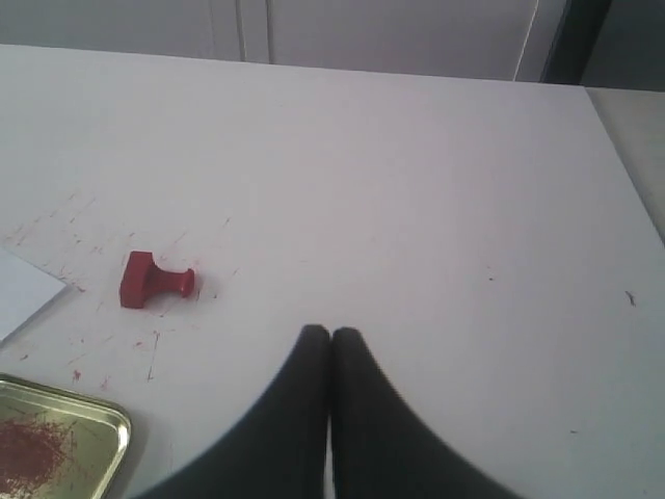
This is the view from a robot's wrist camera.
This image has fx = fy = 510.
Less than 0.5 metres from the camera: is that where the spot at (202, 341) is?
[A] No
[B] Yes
B
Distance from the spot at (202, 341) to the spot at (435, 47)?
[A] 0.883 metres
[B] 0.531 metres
B
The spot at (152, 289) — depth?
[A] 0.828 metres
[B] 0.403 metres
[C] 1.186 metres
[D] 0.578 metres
B
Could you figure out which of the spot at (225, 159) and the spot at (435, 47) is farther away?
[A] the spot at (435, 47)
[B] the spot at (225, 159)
A
